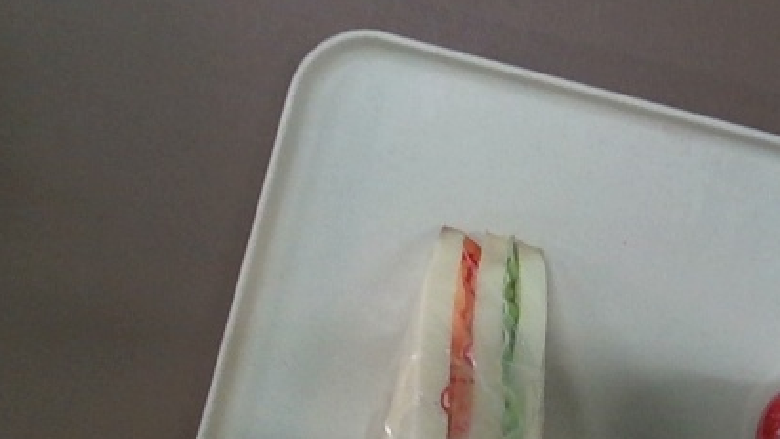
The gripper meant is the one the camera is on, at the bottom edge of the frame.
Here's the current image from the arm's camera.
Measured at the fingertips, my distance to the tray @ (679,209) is 19 centimeters.
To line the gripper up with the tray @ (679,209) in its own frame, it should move 10 centimeters right and 2 centimeters up.
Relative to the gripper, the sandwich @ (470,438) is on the right.
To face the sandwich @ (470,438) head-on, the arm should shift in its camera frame down.
